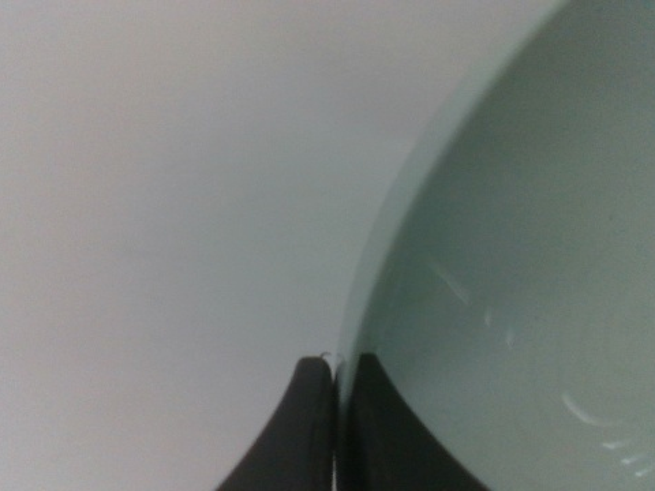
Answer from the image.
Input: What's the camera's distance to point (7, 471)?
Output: approx. 0.252 m
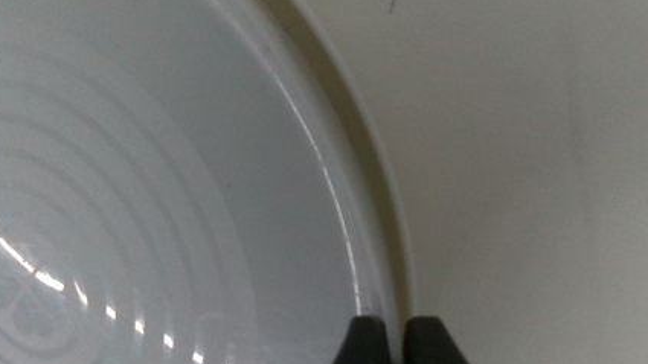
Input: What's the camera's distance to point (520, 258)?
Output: approx. 0.141 m
